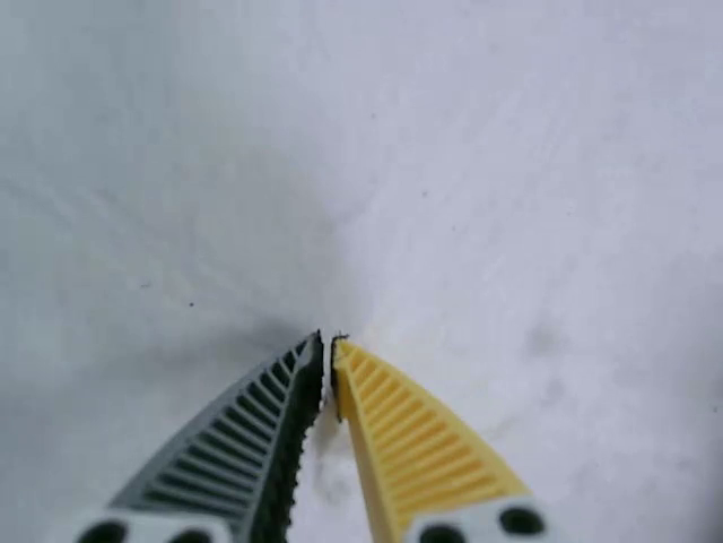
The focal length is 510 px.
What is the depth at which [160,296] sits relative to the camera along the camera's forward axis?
5.15 inches

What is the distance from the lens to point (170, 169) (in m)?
0.132

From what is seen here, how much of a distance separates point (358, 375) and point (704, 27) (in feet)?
0.467

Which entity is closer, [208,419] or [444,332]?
[208,419]

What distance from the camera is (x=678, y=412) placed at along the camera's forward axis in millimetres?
144

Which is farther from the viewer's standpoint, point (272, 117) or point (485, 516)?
point (272, 117)

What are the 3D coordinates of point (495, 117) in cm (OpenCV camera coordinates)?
(3.6, -4.3, 14.1)

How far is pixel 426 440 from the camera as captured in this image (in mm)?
96

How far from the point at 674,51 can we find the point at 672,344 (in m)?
0.084

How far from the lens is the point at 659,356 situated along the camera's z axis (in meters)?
0.144

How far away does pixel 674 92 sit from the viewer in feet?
0.481

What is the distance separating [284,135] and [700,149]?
11.9 cm

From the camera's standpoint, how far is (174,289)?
131 mm

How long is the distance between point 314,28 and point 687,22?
108 millimetres

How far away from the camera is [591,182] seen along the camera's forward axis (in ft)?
0.469

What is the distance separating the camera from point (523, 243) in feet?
0.461

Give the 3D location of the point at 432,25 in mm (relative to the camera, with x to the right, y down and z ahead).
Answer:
(19, -67, 140)

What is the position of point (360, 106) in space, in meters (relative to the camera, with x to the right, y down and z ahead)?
(-0.001, -0.045, 0.137)

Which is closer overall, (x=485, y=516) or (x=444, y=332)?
(x=485, y=516)

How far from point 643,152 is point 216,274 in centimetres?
12.3

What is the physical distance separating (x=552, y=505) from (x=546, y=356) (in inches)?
1.59
